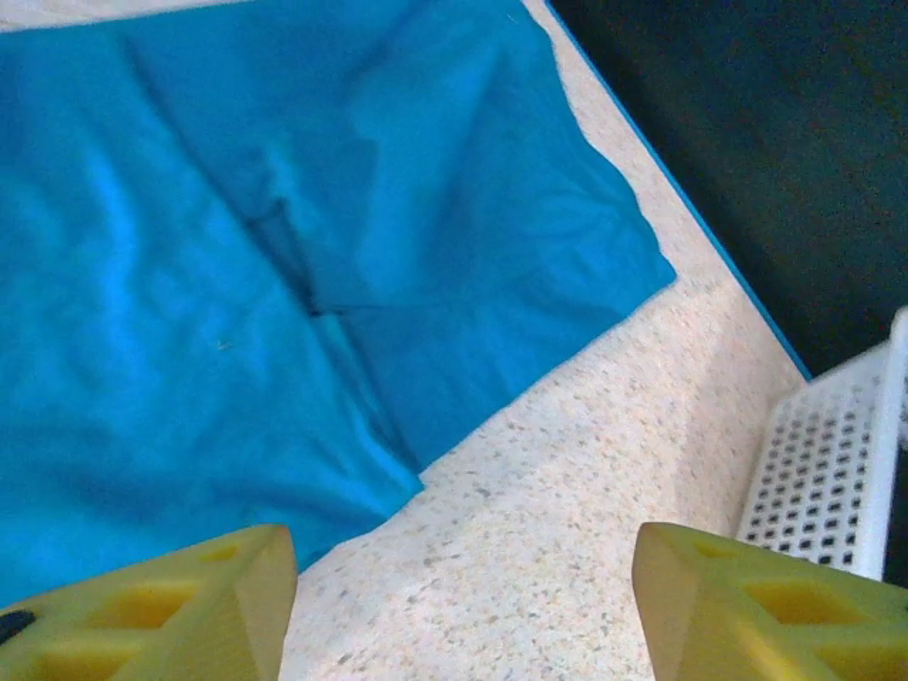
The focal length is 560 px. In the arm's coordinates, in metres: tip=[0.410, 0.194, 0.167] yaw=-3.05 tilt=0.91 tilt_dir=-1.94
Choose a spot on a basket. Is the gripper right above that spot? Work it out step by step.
Basket: at (817, 504)
Going straight down, the gripper lands at: (266, 541)
Error right in the image ≈ 0.273 m
Error up in the image ≈ 0.016 m
Image right, in the arm's axes = (cos(yaw), sin(yaw)) = (cos(-3.05), sin(-3.05)) = (-0.996, -0.091)
Image up, in the arm's axes = (-sin(yaw), cos(yaw)) = (0.091, -0.996)
Move = error right × image right + error up × image up = 0.273 × (-0.996, -0.091) + 0.016 × (0.091, -0.996) = (-0.270, -0.041) m
Target = tip + move = (0.410, 0.194) + (-0.270, -0.041) = (0.140, 0.153) m
Length of the move = √((-0.270)² + (-0.041)²) = 0.273 m
Lined up (within 0.02 m)? 0.273 ≥ 0.02, so no
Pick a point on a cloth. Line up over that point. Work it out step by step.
Cloth: at (307, 233)
Going straight down, the gripper lands at: (266, 541)
Error right in the image ≈ 0.002 m
Error up in the image ≈ 0.136 m
Image right, in the arm's axes = (cos(yaw), sin(yaw)) = (cos(-3.05), sin(-3.05)) = (-0.996, -0.091)
Image up, in the arm's axes = (-sin(yaw), cos(yaw)) = (0.091, -0.996)
Move = error right × image right + error up × image up = 0.002 × (-0.996, -0.091) + 0.136 × (0.091, -0.996) = (0.010, -0.136) m
Target = tip + move = (0.410, 0.194) + (0.010, -0.136) = (0.420, 0.058) m
Length of the move = √(0.010² + (-0.136)²) = 0.136 m
Lined up already (within 0.02 m)? 0.136 ≥ 0.02, so no
